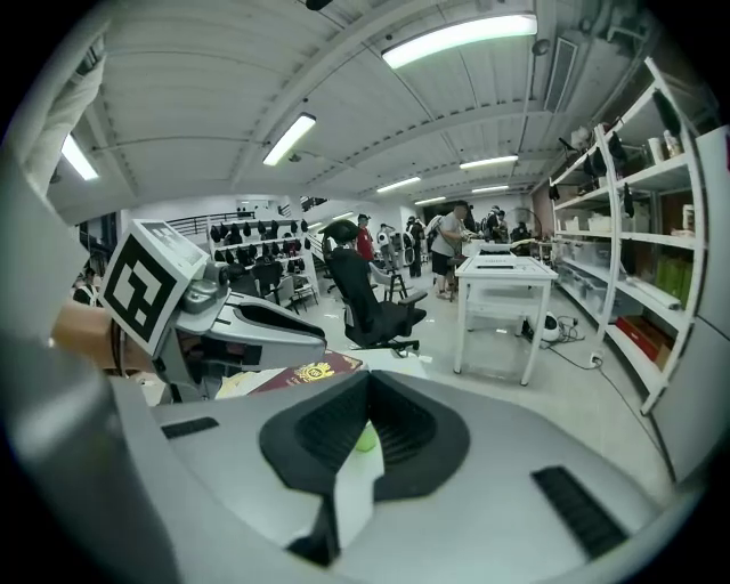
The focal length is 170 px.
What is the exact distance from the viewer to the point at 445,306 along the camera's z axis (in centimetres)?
252.9

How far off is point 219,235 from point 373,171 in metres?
3.736

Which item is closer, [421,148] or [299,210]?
[421,148]

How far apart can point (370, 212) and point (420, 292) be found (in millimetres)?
4399

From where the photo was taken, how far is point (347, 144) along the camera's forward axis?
8.437ft

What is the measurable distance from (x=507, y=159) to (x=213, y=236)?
5569mm

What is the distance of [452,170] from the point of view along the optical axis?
12.163 feet

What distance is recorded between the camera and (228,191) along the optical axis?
2.753 meters

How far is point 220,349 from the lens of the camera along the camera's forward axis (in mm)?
102

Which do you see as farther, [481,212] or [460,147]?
[481,212]

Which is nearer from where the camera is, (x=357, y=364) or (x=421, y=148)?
(x=357, y=364)

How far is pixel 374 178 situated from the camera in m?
4.249

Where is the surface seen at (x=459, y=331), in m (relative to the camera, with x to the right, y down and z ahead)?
(0.610, 0.303, 1.102)

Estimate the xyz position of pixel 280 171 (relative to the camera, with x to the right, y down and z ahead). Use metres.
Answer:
(-1.960, -2.496, 3.025)

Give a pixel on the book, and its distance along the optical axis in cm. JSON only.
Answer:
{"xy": [306, 375], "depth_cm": 34.1}

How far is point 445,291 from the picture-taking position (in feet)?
9.874

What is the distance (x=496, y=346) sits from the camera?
1404 mm

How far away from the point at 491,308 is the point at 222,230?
12.241ft
